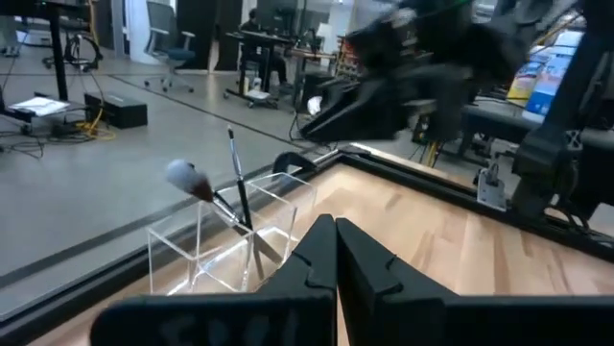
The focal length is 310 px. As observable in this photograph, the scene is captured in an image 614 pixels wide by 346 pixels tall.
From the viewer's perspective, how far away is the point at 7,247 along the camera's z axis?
53.70 inches

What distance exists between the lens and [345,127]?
28.5 centimetres

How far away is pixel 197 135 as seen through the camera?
2915 mm

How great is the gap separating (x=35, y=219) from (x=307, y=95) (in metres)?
2.832

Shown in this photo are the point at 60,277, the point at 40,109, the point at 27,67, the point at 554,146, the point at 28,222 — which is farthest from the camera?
the point at 27,67

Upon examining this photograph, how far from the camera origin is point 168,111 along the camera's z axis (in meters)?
3.338

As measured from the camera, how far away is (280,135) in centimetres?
330.1

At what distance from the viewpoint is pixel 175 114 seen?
10.780 feet

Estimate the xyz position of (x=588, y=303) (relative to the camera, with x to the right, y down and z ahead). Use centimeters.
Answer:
(3.3, 1.5, 3.7)

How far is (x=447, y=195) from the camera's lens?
1.923 ft

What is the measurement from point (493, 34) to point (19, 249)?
187.2 cm

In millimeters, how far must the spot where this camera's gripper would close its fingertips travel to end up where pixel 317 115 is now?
220

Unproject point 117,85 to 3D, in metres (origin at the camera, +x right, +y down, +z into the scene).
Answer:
(-2.322, -1.095, 3.718)

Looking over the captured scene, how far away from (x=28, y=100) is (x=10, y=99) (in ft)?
0.397

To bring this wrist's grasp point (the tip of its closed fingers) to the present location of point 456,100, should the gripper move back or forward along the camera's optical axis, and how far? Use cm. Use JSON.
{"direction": "forward", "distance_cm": 14.0}

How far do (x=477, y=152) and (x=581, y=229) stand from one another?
10.906 feet

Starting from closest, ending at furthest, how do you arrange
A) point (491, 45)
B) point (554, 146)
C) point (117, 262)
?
point (117, 262) < point (491, 45) < point (554, 146)

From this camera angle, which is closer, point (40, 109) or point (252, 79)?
point (40, 109)

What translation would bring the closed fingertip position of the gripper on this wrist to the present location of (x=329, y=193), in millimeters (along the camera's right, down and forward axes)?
(23, 11, 422)

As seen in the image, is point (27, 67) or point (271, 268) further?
point (27, 67)

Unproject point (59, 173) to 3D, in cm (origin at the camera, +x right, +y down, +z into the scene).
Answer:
(-158.9, -1.5, 195.4)

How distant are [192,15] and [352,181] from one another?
429.1 cm

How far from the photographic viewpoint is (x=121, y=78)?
393.7 cm

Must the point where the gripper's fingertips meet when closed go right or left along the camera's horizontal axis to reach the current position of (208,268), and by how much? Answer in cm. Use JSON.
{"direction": "left", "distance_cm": 11.5}

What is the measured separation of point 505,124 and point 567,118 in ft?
1.040

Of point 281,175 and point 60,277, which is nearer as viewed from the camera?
point 281,175

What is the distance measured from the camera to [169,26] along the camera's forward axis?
385.1cm
